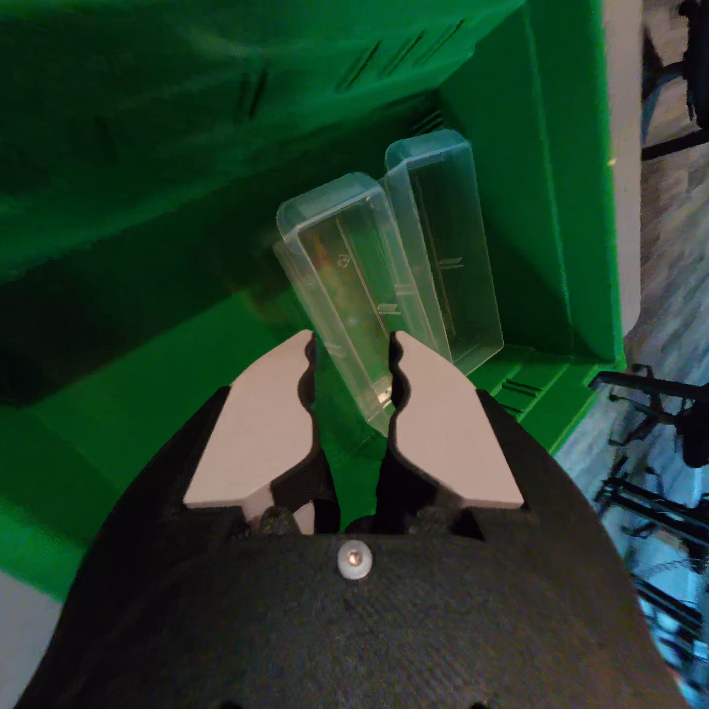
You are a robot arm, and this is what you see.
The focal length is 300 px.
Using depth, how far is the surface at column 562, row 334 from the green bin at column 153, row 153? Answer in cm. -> They're about 24.7 centimeters apart.
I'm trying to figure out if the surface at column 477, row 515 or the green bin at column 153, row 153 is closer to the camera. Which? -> The nearer one is the surface at column 477, row 515.
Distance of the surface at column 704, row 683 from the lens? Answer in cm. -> 249.7 centimeters from the camera.
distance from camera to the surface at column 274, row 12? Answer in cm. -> Approximately 7.1 centimeters.
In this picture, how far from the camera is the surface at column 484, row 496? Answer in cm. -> Its depth is about 6.4 centimeters.
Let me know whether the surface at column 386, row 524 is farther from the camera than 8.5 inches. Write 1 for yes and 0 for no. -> 0
